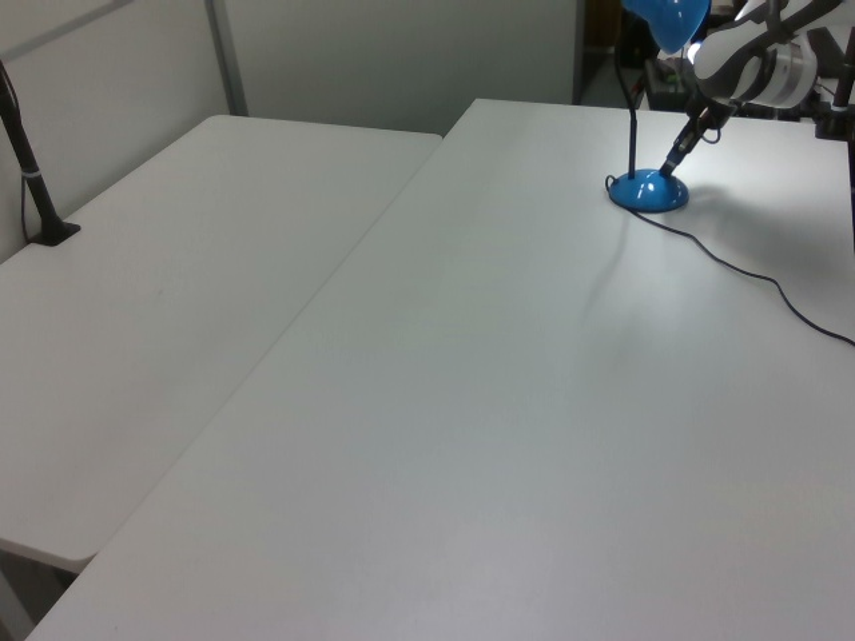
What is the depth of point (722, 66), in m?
1.14
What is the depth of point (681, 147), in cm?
136.4
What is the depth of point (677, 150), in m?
1.36
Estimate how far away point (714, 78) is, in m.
1.16
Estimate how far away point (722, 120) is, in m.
1.34
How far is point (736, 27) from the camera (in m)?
1.13
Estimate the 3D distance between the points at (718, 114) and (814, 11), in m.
0.31
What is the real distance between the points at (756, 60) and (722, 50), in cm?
4.9
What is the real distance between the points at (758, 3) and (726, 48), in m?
0.13
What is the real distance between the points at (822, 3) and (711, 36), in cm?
17.8
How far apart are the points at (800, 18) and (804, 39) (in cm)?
16.0
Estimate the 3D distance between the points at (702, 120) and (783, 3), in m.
0.29
